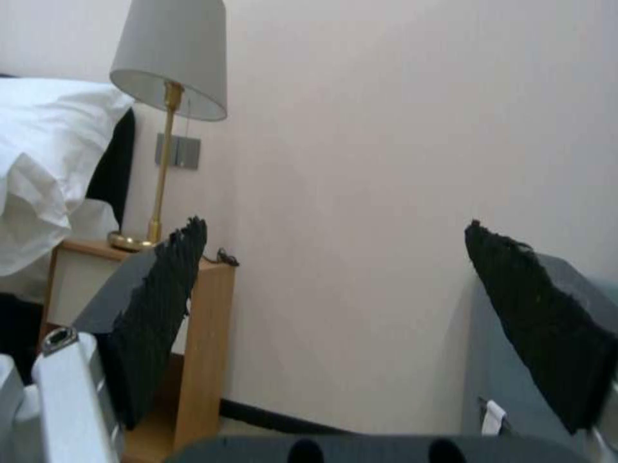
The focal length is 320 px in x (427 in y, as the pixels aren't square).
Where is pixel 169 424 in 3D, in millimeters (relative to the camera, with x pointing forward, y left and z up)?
(879, 391, -406)

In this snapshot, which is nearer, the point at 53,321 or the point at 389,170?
the point at 53,321

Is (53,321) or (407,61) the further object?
(407,61)

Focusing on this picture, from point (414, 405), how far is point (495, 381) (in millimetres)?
284

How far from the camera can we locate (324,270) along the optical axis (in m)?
1.095

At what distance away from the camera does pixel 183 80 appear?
2.542 ft

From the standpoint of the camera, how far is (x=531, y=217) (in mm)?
1021

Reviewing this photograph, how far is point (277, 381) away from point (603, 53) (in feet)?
4.493

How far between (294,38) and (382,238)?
2.070 ft

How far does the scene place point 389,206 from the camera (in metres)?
1.079

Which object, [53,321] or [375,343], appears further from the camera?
[375,343]

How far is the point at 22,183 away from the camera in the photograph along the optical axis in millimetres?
637

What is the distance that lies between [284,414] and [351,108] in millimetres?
841

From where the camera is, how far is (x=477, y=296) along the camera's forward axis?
978 mm

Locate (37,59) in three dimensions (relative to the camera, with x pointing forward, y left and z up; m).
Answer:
(1.194, 1.038, 0.499)

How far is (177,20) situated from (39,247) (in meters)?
0.516

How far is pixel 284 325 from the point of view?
1.099 m

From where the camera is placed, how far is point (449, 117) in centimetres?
106.9

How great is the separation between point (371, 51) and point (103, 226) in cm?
102.4

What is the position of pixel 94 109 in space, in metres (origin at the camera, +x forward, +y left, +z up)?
(1.034, 0.711, 0.308)

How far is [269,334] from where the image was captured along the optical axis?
1.102 meters
